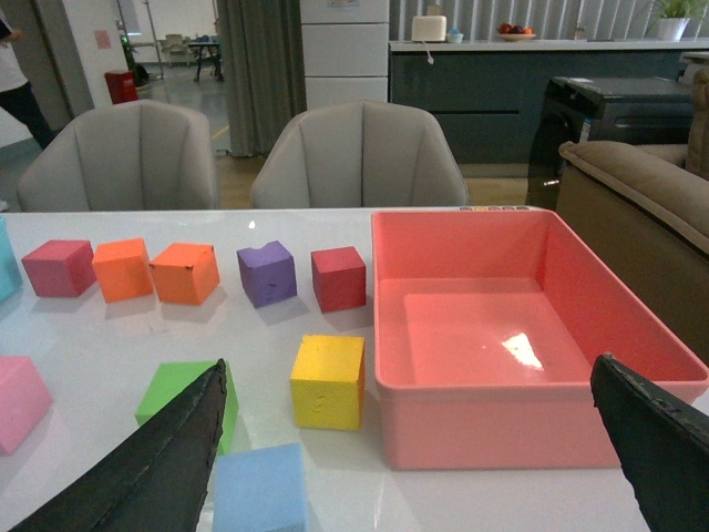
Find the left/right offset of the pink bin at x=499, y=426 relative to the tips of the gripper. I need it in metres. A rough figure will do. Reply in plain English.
Close to 0.10 m right.

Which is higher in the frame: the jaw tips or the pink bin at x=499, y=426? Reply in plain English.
In the frame, the jaw tips appear higher than the pink bin at x=499, y=426.

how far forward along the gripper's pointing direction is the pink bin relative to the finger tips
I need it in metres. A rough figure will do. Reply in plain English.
Estimated 0.15 m.

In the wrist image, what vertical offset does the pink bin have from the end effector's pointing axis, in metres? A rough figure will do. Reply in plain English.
Target offset 0.20 m down.

